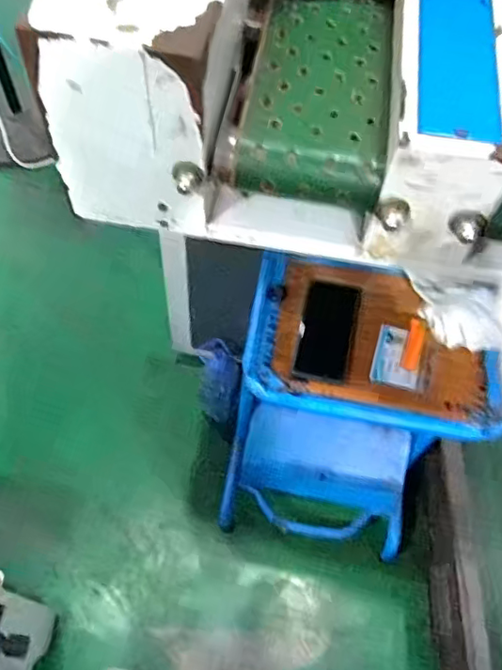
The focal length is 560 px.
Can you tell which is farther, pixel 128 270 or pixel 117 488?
pixel 128 270

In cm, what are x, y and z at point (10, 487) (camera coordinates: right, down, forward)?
(-51.4, 32.6, 118.6)

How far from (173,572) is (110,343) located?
543mm

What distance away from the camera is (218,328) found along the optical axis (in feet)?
4.130

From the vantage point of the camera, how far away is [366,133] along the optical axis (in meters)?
0.524

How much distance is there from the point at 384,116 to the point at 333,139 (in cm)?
5.9

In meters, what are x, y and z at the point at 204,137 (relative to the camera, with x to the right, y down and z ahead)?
(-0.041, -0.173, 0.491)

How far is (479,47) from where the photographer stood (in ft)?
1.764

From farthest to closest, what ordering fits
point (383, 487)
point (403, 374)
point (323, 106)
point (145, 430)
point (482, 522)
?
point (145, 430), point (383, 487), point (482, 522), point (403, 374), point (323, 106)

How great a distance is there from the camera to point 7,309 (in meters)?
1.291

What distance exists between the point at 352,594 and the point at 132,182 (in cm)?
98.4

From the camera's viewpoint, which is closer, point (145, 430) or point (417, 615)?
point (417, 615)

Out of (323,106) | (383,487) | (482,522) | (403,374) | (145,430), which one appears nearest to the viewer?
(323,106)

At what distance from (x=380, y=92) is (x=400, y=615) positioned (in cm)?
103.3

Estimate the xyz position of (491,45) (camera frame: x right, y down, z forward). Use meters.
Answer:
(0.226, -0.273, 0.537)

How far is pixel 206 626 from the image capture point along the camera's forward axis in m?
1.158

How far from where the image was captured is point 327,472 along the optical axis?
1165 millimetres

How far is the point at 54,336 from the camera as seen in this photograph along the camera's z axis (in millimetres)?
1304

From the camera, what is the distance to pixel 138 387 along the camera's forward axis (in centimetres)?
135.3

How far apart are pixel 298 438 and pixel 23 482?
0.603 m

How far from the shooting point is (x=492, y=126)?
0.478 meters

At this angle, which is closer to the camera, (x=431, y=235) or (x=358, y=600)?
(x=431, y=235)

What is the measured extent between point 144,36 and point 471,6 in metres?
0.346
